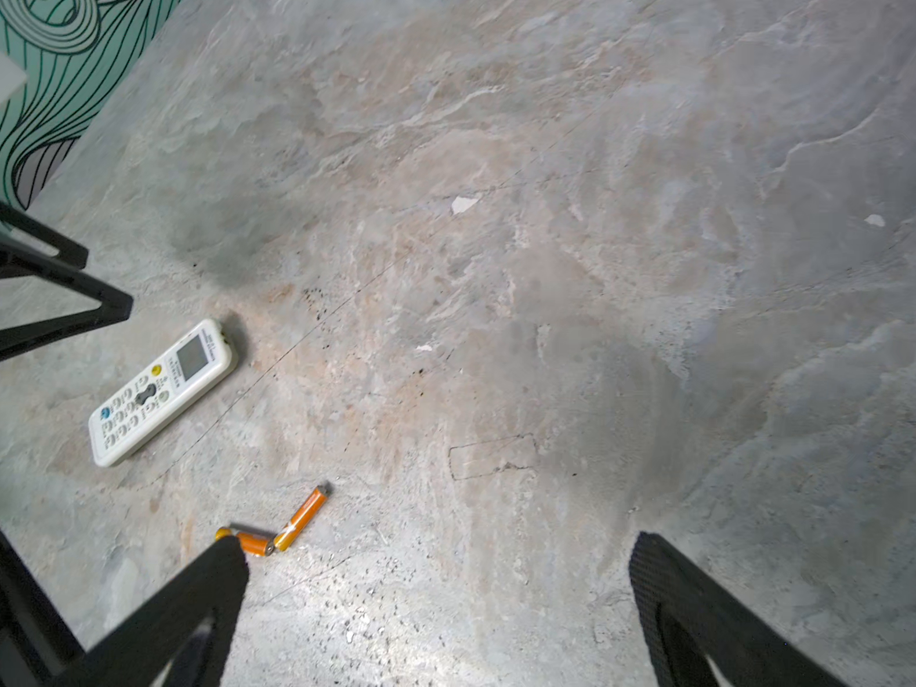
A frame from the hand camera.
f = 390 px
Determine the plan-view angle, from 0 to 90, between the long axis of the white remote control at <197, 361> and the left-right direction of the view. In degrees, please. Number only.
35
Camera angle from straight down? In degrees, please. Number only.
23
